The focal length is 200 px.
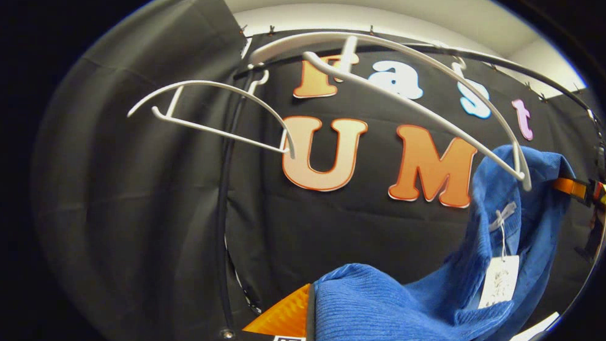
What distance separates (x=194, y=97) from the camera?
61.1 centimetres

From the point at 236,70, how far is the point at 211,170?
60.4 centimetres

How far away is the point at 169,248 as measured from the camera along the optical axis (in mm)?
497

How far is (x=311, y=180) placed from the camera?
0.72 m

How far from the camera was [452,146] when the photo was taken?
22.21 inches

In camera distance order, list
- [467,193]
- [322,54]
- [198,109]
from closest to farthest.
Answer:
[322,54] → [467,193] → [198,109]

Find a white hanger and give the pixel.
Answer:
(419, 98)

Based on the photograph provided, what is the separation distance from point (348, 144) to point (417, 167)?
0.27 meters

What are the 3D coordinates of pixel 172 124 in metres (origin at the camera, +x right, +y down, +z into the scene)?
(-0.433, -0.184, 0.527)

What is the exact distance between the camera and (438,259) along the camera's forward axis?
0.53 metres

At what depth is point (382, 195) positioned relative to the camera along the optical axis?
2.077 ft

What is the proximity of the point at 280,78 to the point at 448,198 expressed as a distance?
0.89m

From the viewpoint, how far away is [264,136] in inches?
31.52

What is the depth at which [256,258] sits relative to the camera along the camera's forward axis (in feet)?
2.61

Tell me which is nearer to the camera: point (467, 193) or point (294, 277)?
point (467, 193)

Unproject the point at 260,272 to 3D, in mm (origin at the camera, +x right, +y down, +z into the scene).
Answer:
(-210, 531, 780)

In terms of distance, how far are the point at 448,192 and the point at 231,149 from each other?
692 mm
